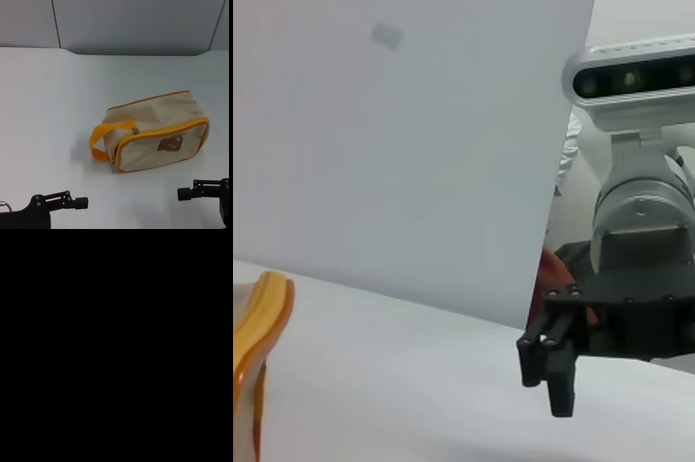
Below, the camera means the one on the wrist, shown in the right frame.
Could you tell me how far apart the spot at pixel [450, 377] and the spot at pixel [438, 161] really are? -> Around 28 centimetres.
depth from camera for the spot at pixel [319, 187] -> Its depth is about 94 centimetres.
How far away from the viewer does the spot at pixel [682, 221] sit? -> Looks like 52 centimetres.
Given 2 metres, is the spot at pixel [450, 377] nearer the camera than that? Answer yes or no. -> Yes
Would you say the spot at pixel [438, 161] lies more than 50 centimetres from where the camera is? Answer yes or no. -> Yes
